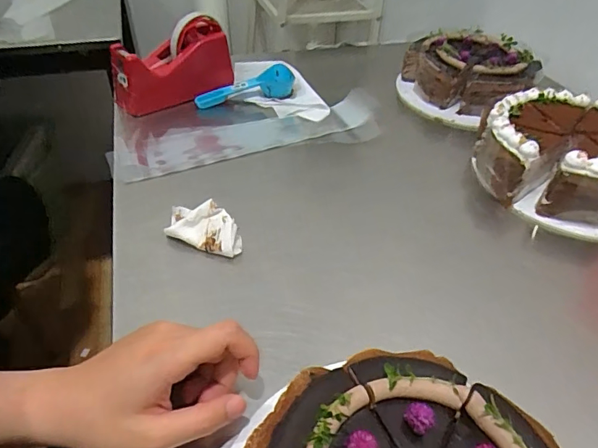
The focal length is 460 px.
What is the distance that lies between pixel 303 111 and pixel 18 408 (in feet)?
1.496

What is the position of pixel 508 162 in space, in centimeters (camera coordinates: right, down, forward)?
(21.5, -6.4, 46.3)

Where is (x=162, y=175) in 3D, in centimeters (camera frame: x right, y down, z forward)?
(-15.0, -5.4, 50.5)

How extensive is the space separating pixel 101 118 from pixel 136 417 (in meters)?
0.808

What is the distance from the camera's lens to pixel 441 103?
2.084ft

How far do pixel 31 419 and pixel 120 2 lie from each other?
1.225 meters

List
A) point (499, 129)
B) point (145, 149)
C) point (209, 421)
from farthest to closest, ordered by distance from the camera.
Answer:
point (145, 149)
point (499, 129)
point (209, 421)

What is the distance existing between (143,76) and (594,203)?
0.531m

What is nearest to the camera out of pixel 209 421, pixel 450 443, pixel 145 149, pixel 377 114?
pixel 450 443

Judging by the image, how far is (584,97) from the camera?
1.731 feet

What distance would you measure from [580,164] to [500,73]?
8.71 inches

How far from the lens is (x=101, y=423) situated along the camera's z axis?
0.266 metres

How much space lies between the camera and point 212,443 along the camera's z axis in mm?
293

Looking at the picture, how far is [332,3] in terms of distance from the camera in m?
1.333

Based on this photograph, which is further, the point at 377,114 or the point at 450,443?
the point at 377,114

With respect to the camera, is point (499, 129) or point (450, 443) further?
point (499, 129)

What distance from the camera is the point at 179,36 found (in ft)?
2.026

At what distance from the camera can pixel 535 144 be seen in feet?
1.469

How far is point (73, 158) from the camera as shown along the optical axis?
3.598 feet

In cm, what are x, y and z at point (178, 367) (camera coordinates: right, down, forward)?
(-7.1, 8.4, 27.1)

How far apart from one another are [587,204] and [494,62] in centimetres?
25.1

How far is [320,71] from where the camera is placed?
4.600 feet

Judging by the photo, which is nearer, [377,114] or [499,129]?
[499,129]
